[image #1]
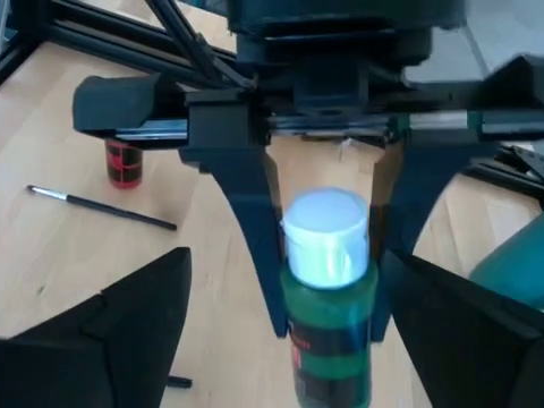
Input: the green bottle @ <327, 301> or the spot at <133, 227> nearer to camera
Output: the green bottle @ <327, 301>
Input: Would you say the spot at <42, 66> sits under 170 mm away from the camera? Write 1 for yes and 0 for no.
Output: 0
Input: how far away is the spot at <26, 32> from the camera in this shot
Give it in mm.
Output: 426 mm
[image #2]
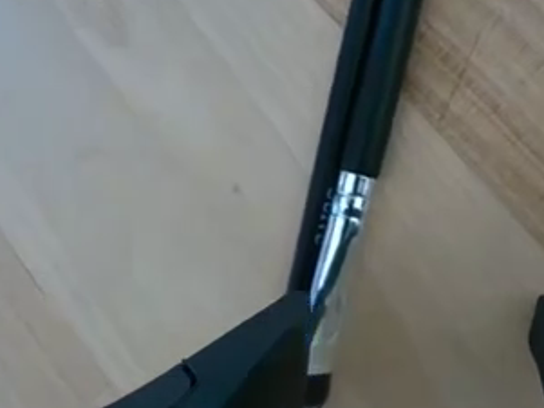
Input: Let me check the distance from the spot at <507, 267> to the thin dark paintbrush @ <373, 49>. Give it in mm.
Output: 48 mm
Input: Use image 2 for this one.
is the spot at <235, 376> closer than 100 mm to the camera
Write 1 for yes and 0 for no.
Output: 1
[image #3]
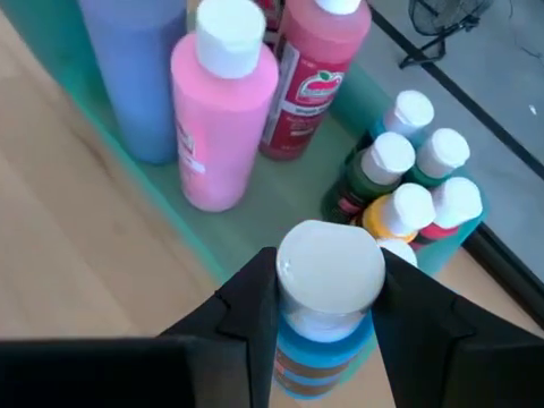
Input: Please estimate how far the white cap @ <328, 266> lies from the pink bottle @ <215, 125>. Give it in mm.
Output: 109 mm
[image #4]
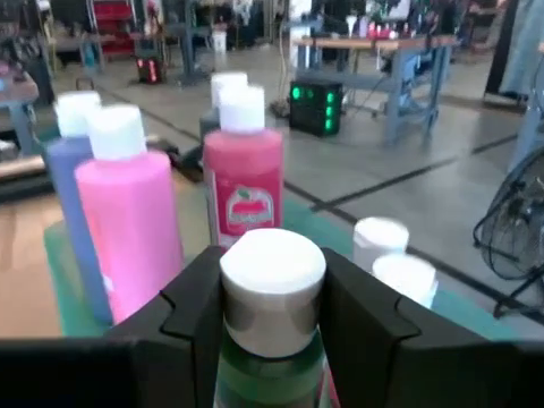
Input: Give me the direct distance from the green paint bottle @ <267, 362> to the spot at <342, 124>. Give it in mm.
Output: 3897 mm
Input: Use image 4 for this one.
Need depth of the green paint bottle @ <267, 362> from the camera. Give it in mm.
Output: 94 mm
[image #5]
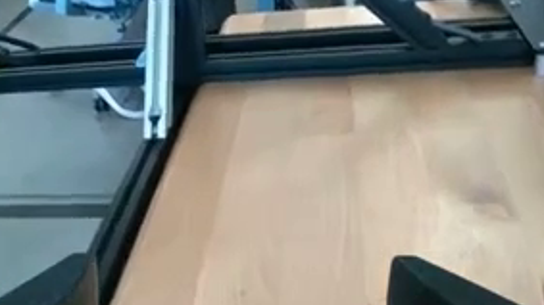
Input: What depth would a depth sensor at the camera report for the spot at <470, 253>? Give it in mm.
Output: 368 mm
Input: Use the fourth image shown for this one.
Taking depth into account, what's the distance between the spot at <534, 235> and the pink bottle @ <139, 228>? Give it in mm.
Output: 1630 mm
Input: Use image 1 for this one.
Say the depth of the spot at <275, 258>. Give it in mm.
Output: 135 mm
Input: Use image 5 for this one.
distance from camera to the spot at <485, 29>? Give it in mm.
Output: 610 mm
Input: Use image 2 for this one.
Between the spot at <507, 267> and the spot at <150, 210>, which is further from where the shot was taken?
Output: the spot at <150, 210>
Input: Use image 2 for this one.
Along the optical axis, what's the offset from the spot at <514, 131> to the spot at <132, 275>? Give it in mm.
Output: 33 mm
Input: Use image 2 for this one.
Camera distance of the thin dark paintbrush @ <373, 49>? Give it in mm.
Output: 108 mm
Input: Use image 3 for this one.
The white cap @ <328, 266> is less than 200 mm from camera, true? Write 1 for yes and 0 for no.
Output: 1
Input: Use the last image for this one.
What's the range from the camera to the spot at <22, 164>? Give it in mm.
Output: 2170 mm
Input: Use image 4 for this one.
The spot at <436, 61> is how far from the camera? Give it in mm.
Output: 3276 mm
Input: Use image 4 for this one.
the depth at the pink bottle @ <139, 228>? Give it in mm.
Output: 180 mm
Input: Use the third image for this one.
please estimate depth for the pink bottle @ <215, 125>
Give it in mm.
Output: 176 mm
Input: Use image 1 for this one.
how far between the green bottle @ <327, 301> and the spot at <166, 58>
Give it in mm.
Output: 434 mm
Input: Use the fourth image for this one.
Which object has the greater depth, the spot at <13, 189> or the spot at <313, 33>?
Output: the spot at <313, 33>
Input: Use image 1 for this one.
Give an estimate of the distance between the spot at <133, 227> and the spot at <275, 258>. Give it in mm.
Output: 242 mm
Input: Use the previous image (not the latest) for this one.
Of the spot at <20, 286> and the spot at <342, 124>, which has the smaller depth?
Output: the spot at <20, 286>
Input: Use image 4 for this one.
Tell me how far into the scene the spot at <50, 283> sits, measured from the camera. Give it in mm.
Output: 307 mm
